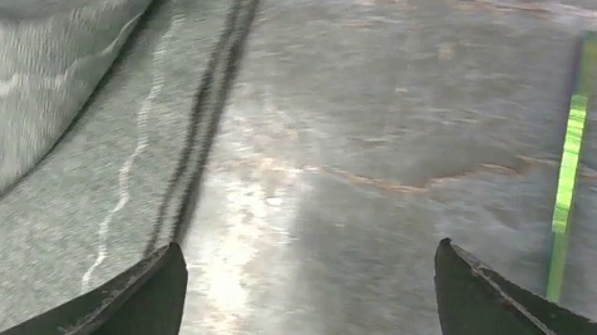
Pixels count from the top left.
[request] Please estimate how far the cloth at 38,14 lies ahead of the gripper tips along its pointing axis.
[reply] Still 11.1 centimeters.
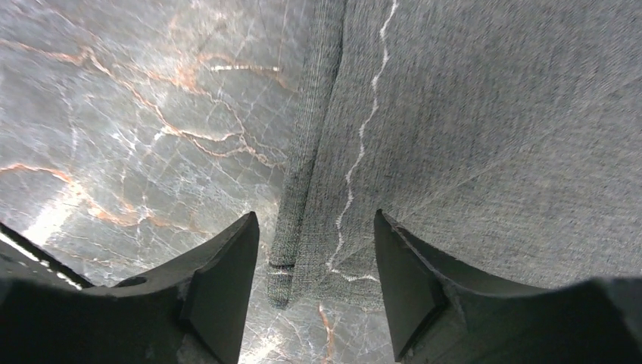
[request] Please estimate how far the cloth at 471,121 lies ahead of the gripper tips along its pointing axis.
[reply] Still 4.8 centimeters.
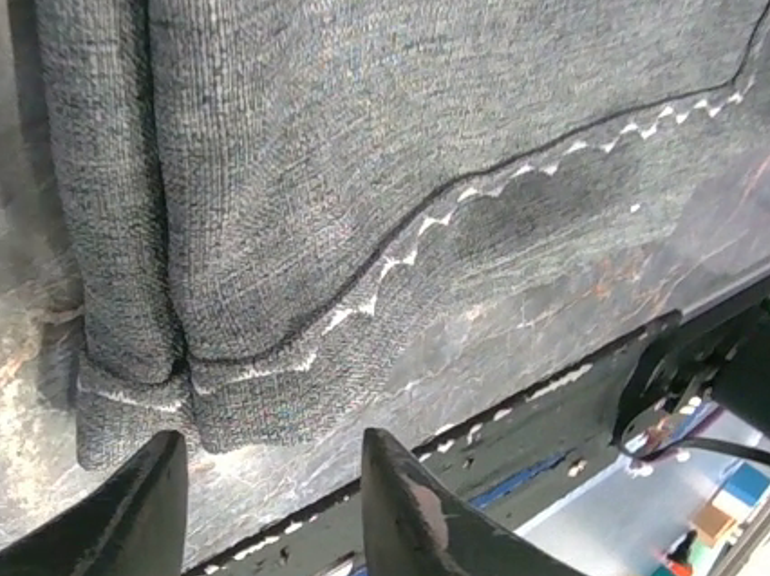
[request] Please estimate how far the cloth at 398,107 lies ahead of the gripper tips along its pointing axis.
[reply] Still 6.9 centimeters.
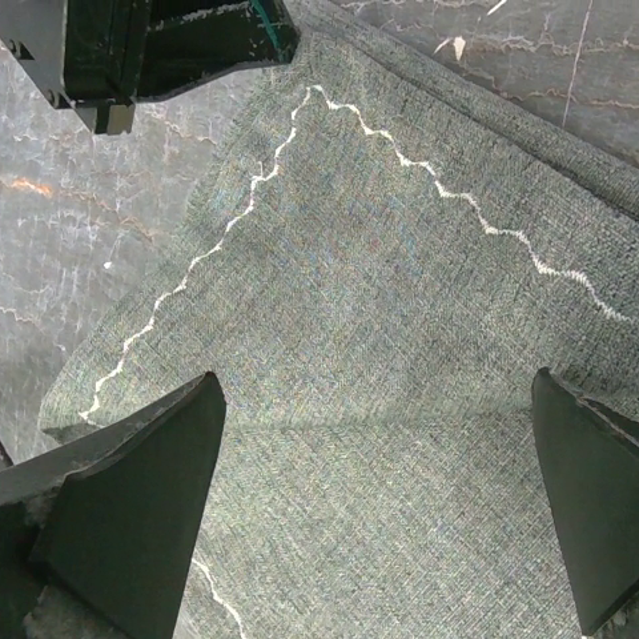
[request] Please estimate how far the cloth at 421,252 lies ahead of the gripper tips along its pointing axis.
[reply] Still 5.8 centimeters.
